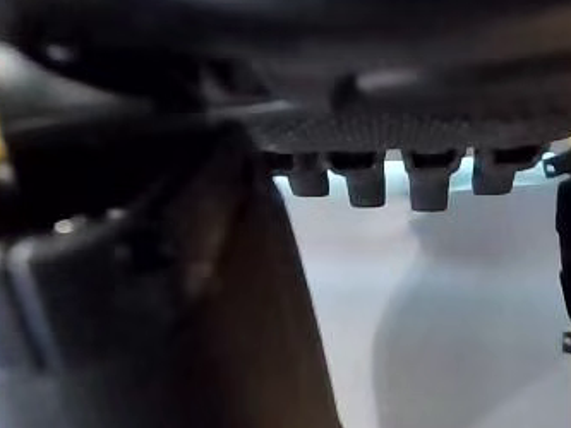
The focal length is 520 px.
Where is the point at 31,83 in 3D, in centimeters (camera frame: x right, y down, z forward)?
(-2.6, -1.3, 5.8)

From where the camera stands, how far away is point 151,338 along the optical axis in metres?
0.05

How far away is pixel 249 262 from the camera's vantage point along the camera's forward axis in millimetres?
64

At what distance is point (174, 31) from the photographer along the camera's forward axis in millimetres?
52

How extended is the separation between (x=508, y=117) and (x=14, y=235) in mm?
57

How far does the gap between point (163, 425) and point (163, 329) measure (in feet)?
0.03

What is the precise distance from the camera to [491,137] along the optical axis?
7.5cm

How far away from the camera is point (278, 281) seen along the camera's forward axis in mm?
71

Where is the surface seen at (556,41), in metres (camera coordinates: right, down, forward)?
(0.026, -0.017, 0.049)

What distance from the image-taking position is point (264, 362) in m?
0.07

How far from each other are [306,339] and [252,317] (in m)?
0.02

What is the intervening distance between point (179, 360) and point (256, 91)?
3.0cm

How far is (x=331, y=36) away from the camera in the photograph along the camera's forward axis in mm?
52

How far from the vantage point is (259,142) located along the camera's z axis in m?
0.07

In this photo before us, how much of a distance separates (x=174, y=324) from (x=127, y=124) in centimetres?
2.3

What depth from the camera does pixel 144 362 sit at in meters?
0.05

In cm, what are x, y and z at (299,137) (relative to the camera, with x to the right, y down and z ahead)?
(0.2, -1.0, 7.4)
